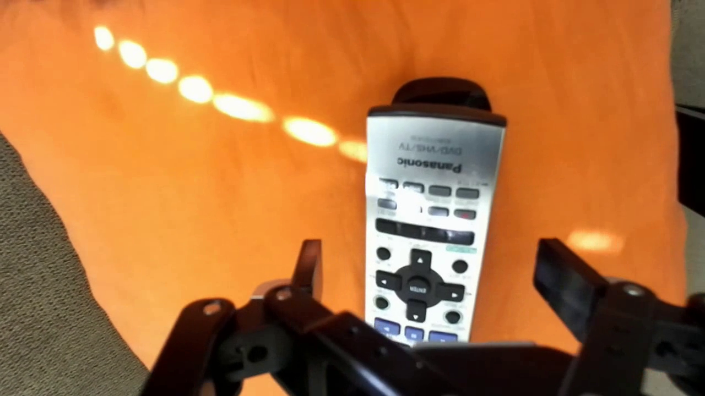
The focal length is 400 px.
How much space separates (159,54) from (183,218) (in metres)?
0.080

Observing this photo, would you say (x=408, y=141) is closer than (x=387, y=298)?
Yes

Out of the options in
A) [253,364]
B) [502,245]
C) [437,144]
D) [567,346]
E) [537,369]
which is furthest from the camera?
[567,346]

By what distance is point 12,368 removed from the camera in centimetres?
28.8

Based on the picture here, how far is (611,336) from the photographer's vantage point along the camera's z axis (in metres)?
0.089

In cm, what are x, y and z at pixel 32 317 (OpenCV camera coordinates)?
(-23.7, 8.6, 29.8)

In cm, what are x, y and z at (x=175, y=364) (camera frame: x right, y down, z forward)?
(-3.9, 3.6, 8.8)

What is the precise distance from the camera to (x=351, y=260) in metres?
0.217

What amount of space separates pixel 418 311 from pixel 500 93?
105mm

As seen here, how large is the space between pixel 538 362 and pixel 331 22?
0.490 feet

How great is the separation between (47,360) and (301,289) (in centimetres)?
30.4

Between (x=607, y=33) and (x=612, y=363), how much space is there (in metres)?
0.168

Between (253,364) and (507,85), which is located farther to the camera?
(507,85)

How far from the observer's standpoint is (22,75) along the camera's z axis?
0.203m

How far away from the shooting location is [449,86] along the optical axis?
17.8cm

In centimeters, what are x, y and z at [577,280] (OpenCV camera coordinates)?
(7.2, 2.6, 13.0)

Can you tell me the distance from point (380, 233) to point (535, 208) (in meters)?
0.089

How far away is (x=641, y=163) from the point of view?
0.210m

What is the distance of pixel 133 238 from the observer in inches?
8.70

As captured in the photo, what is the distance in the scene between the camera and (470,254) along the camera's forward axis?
160mm

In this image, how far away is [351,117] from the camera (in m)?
0.187

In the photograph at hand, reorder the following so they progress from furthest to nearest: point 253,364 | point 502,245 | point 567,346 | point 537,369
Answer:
1. point 567,346
2. point 502,245
3. point 253,364
4. point 537,369
